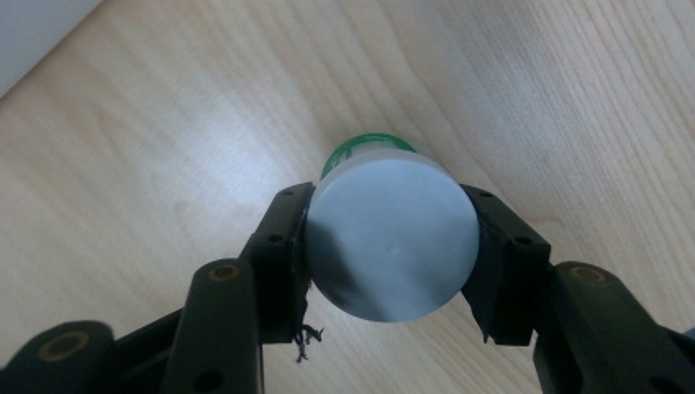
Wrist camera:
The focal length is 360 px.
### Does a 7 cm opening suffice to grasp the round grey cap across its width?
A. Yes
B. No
A

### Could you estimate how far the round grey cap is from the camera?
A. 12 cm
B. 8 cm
B

